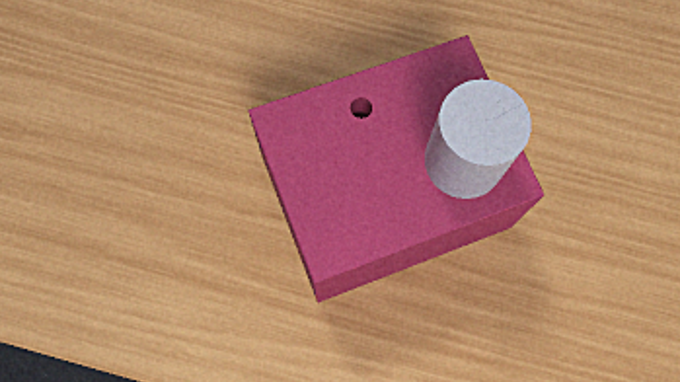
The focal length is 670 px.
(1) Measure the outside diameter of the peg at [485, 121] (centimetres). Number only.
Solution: 3
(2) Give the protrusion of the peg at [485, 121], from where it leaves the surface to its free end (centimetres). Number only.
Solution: 4
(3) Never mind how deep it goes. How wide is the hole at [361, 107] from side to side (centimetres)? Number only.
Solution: 1
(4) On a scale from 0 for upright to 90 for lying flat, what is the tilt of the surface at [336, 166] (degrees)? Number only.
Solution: 90
